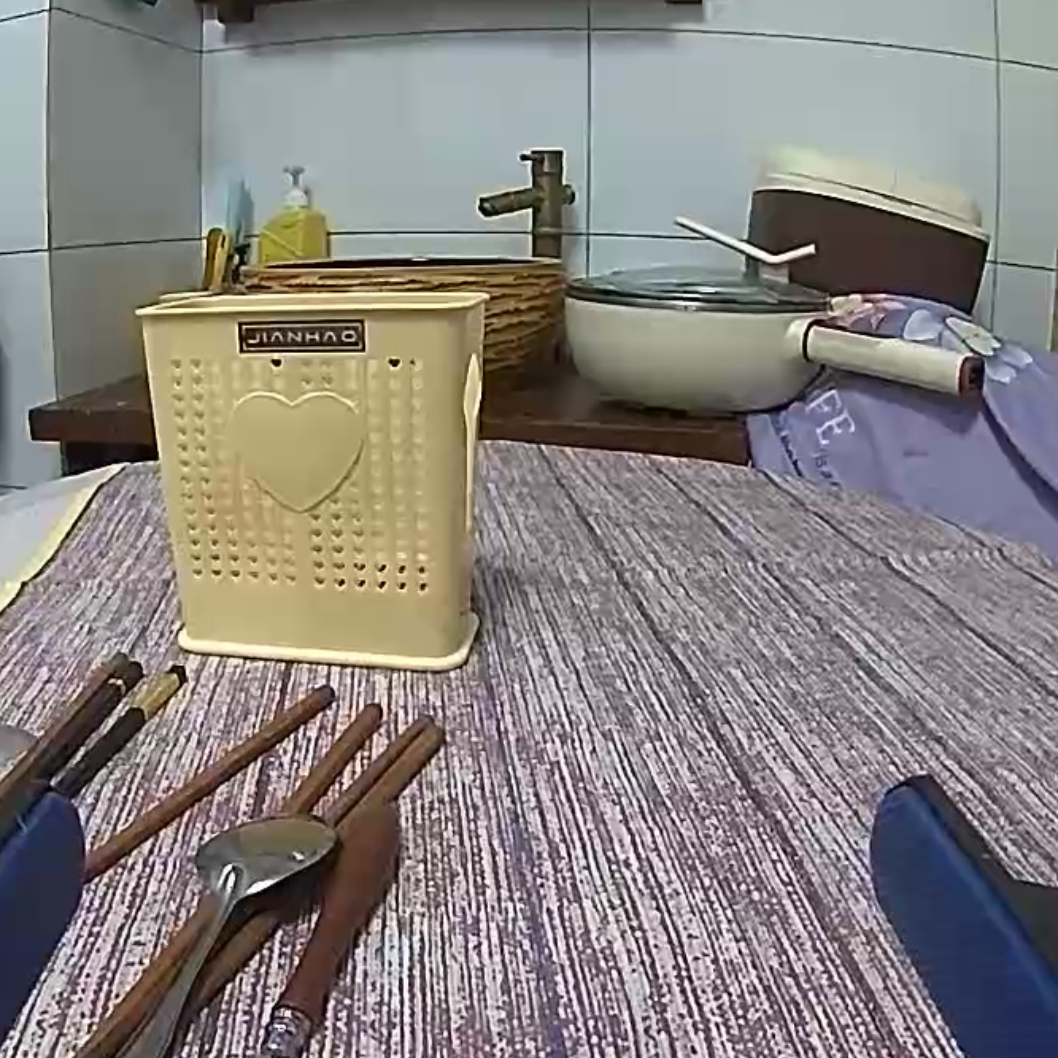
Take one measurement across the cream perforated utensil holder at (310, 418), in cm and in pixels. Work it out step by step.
Physical span ≈ 13.5 cm
Opposite edges: (162, 479), (471, 479)
Apparent span = 471 - 162 = 309 px
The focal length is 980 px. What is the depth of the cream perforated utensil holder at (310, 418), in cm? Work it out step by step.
Distance = focal length * physical span / apparent span = 980 * 13.5 / 309 = 42.8 cm
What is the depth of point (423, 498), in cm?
39.8
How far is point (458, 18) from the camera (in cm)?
129.1
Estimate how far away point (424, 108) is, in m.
1.34
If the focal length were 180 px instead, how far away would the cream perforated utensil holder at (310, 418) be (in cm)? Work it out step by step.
Distance = focal length * physical span / apparent span = 180 * 13.5 / 309 = 7.9 cm
